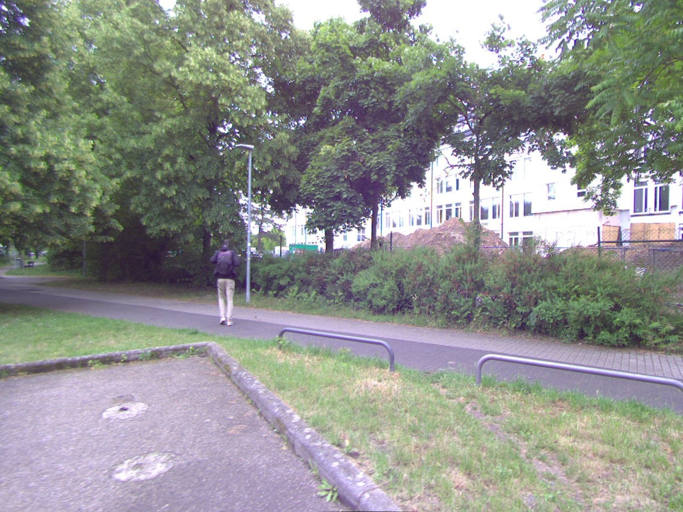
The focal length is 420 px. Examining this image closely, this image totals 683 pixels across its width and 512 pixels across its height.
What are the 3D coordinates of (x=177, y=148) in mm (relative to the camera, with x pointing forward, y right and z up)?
(13775, -5175, 3267)

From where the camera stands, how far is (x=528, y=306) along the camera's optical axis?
8.07 metres

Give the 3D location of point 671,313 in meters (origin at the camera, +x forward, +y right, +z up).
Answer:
(7.24, 6.01, -1.01)

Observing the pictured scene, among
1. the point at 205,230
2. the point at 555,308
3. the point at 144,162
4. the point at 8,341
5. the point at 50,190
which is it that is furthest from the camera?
the point at 205,230

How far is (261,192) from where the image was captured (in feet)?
65.5

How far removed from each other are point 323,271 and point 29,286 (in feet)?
42.6

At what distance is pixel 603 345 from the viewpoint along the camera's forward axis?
275 inches

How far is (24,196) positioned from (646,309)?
503 inches

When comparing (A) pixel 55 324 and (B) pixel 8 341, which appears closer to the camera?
(B) pixel 8 341

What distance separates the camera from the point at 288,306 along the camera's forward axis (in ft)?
37.5

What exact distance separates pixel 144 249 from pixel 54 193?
14.3 m

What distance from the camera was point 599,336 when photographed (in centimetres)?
725

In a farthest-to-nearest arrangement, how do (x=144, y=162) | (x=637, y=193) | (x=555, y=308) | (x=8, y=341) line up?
(x=637, y=193) > (x=144, y=162) > (x=555, y=308) > (x=8, y=341)

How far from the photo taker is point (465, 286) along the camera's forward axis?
9.03 metres

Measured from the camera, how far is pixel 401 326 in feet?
28.4

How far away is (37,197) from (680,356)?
12.9m

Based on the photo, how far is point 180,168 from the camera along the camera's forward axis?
1353 cm

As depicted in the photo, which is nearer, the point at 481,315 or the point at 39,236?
the point at 481,315

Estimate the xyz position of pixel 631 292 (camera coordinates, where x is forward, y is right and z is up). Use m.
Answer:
(7.24, 5.26, -0.63)

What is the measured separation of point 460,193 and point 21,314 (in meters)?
51.8

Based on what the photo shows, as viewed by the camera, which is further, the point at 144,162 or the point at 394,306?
the point at 144,162

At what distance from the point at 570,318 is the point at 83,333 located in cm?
862

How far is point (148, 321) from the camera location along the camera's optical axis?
8.91 m
